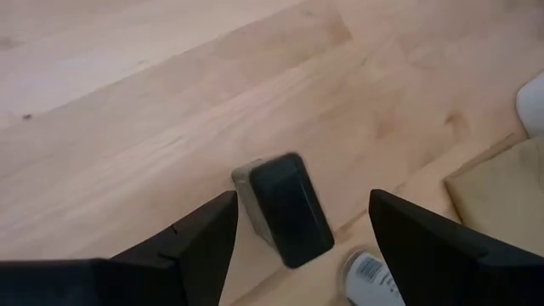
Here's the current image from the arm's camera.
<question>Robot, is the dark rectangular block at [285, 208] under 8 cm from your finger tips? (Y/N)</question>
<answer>Y</answer>
